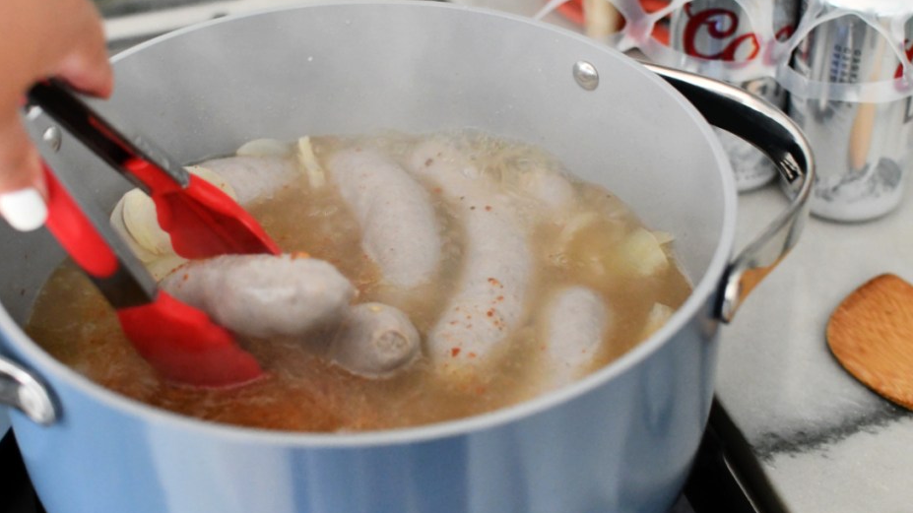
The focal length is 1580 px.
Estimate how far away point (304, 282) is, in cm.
58.3
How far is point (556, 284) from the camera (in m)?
0.68
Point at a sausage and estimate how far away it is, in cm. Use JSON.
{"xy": [482, 264], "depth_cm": 66.9}
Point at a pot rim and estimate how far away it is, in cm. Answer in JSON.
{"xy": [384, 435], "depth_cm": 49.4}
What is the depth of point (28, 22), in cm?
50.6
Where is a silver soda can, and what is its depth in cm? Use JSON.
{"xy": [726, 21], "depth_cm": 75.1}
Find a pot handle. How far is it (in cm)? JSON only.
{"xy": [783, 158], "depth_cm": 61.4}
